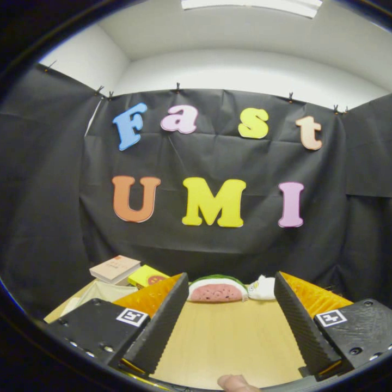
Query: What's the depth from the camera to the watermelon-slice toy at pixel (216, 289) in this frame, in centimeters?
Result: 65.8
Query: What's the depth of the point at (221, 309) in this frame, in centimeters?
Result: 59.0
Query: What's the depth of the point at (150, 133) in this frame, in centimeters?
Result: 107.3
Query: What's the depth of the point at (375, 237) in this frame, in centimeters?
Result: 59.0
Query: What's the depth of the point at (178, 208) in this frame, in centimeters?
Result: 101.7
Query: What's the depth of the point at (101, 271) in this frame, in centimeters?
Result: 67.5
